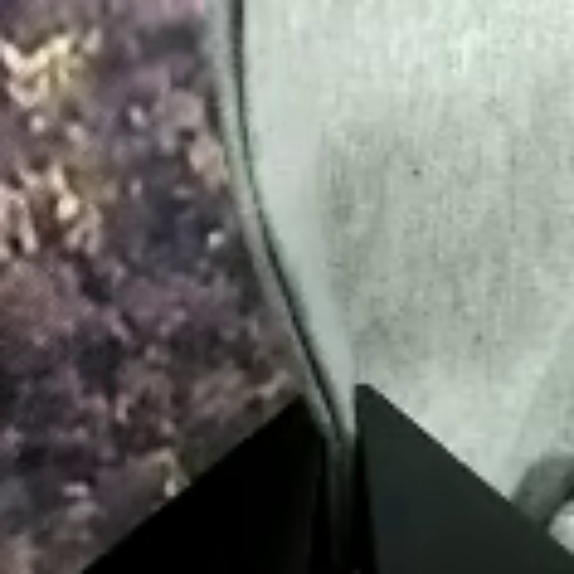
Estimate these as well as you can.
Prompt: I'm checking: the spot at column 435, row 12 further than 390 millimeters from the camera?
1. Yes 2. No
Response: 2

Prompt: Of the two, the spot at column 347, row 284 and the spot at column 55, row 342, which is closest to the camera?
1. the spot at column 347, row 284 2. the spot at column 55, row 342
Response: 2

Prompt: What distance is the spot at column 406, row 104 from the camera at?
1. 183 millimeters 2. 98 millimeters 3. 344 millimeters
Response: 1

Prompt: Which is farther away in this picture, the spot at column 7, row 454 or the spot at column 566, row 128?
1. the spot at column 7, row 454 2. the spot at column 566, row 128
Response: 2

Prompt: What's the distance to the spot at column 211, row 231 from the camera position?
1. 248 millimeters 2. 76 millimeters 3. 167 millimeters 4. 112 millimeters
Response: 3

